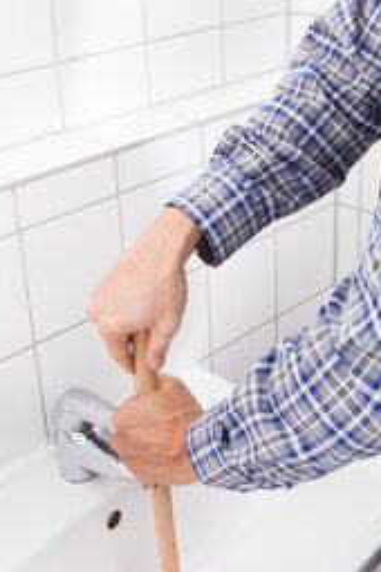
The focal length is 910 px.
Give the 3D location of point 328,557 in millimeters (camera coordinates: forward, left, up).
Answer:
(1096, -165, -324)

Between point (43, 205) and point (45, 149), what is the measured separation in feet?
0.31

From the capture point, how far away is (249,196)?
1055mm

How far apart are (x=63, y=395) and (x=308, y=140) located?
460 mm

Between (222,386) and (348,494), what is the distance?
27 cm

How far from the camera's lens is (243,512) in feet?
4.27

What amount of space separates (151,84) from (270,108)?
0.33 meters

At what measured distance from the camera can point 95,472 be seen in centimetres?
121

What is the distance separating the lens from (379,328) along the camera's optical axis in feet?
2.31

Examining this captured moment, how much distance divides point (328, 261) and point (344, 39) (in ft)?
2.13

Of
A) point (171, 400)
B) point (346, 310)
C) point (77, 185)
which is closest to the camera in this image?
point (346, 310)

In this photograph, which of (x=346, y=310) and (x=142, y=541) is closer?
(x=346, y=310)

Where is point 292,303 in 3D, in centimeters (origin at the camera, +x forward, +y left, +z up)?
(162, -18, -3)

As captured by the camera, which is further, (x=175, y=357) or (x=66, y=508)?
(x=175, y=357)

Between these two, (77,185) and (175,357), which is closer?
(77,185)

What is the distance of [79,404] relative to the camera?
3.90 ft

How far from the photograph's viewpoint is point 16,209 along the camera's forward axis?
1.13 m

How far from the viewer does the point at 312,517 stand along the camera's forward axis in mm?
1216

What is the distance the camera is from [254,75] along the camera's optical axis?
4.96ft

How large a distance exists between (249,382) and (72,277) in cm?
45

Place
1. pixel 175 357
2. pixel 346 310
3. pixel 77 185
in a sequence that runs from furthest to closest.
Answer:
pixel 175 357, pixel 77 185, pixel 346 310

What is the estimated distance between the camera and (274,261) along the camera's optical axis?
153 cm

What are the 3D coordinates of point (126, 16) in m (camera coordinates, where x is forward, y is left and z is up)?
(1.28, 0.09, 0.38)
